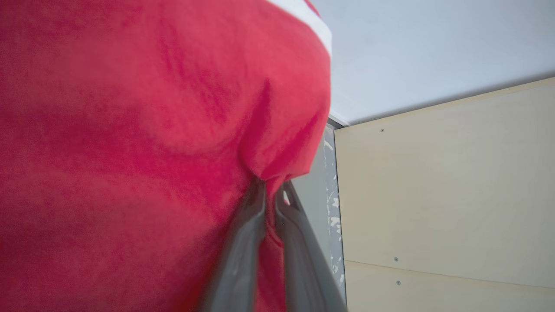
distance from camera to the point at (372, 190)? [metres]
0.506 metres

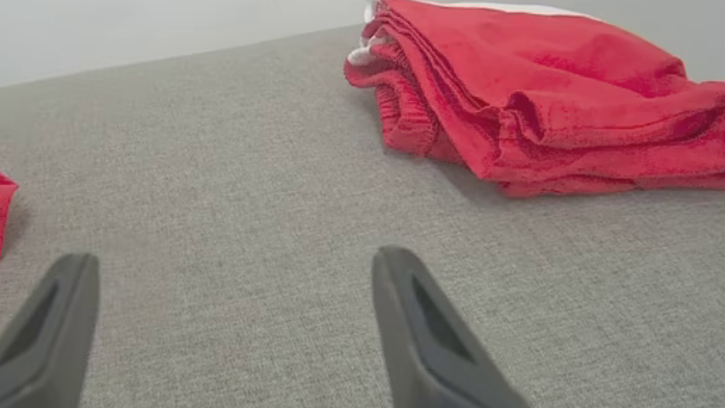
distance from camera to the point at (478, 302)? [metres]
0.242 metres

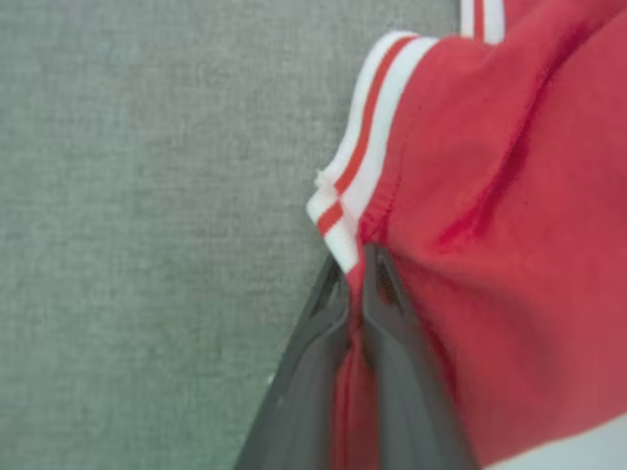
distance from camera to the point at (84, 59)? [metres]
0.121 metres

